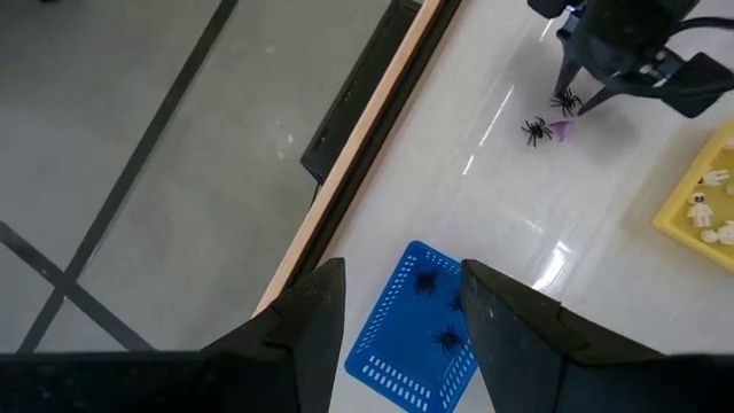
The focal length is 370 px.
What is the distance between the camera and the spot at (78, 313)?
149.7 centimeters
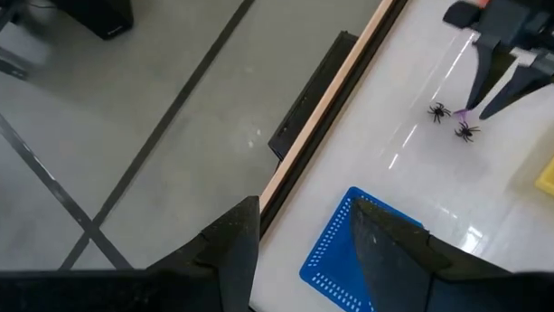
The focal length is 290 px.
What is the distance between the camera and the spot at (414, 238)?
7.2 centimeters
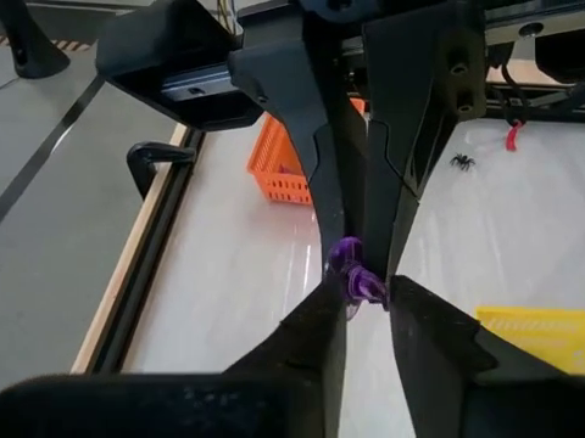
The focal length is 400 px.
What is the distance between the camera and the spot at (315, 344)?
6.6 centimeters
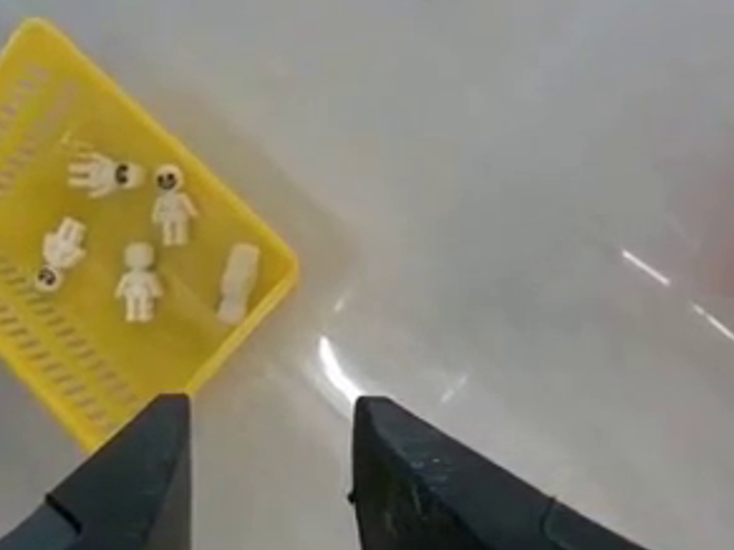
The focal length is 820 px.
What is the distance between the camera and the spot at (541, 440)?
33.5 centimeters
